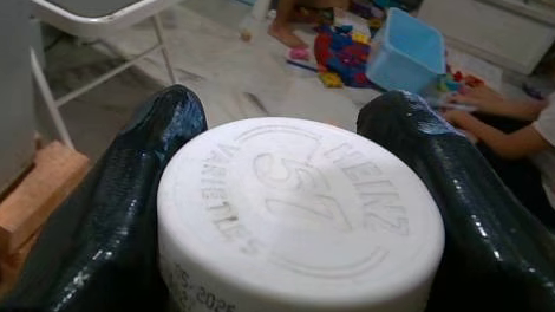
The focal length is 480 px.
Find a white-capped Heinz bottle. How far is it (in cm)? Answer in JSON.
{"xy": [300, 222], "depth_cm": 6.0}
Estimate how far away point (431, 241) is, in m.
0.059
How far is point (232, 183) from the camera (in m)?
0.064
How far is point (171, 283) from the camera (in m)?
0.061
